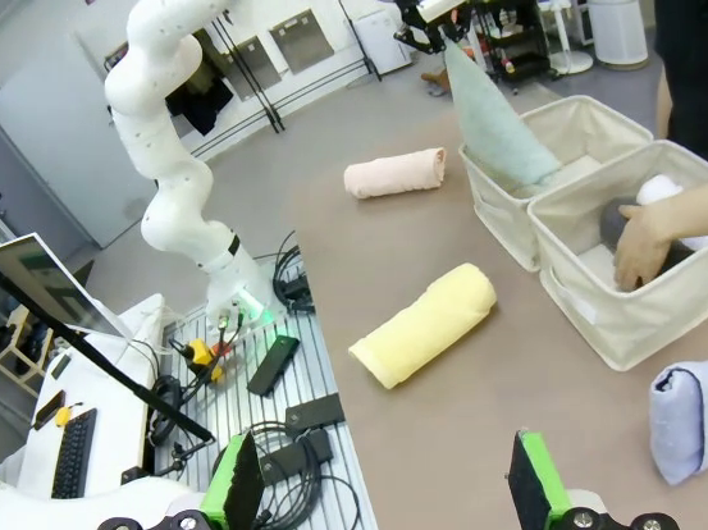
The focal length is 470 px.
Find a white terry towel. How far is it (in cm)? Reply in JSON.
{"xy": [414, 172], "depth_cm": 92.8}
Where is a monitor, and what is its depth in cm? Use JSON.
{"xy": [23, 259], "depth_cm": 92.7}
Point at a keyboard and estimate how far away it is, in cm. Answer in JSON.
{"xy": [77, 438], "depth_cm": 98.2}
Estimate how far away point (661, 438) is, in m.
0.388
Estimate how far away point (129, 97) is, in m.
0.681
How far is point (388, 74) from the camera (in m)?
3.886
